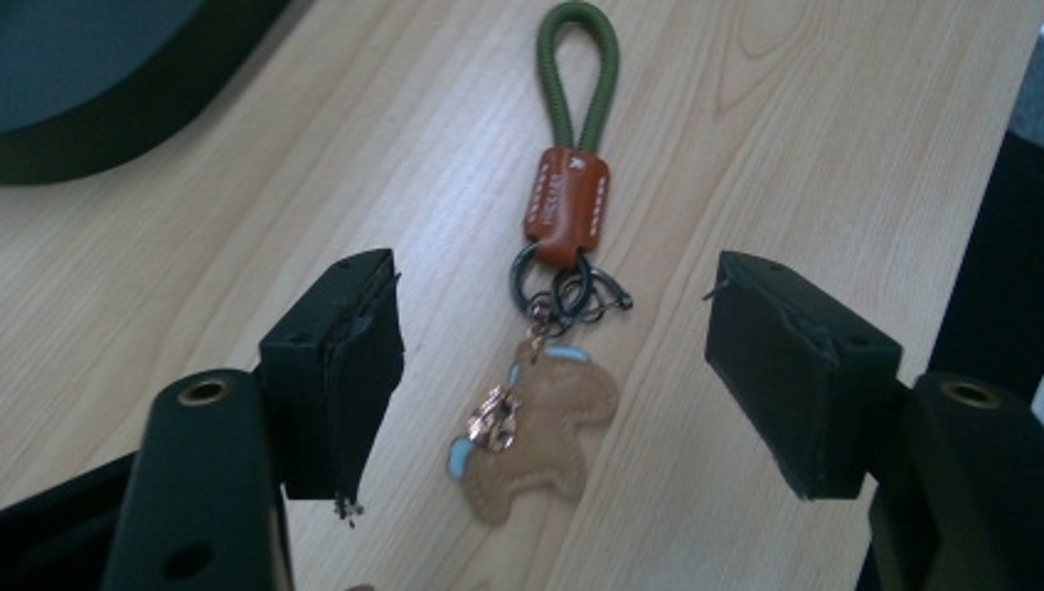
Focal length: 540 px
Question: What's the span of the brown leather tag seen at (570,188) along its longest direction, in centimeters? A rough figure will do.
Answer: At full length, the brown leather tag seen at (570,188) measures close to 4 cm.

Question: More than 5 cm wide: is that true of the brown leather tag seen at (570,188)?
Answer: No.

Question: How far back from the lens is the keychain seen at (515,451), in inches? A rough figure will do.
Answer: Measured from the camera, the keychain seen at (515,451) is 6 in away.

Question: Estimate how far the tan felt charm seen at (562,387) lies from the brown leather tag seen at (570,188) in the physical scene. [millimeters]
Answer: The brown leather tag seen at (570,188) and the tan felt charm seen at (562,387) are 66 mm apart.

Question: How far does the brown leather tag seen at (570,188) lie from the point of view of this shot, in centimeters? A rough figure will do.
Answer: The brown leather tag seen at (570,188) is at a depth of 18 cm.

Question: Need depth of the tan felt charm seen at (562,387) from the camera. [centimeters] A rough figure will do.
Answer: Relative to the camera, the tan felt charm seen at (562,387) sits at a depth of 17 cm.

